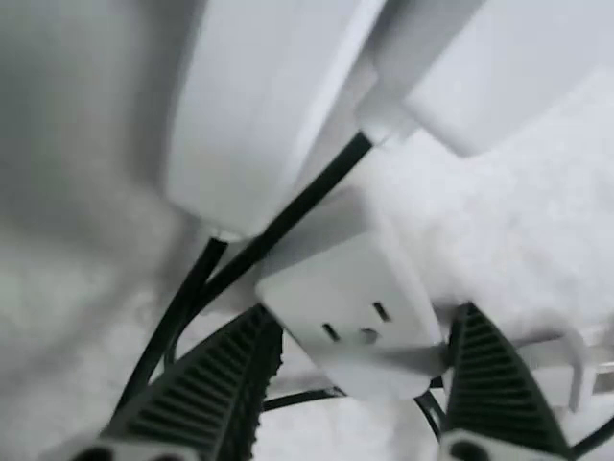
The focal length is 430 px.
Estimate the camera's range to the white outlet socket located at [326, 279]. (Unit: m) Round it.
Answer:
0.08 metres
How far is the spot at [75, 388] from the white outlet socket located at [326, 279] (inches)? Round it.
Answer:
4 inches
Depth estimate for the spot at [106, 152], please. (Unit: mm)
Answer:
91 millimetres
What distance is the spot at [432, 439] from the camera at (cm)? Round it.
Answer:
14 centimetres
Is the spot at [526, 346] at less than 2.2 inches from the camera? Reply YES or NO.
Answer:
NO
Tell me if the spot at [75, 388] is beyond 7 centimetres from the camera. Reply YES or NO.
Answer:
YES
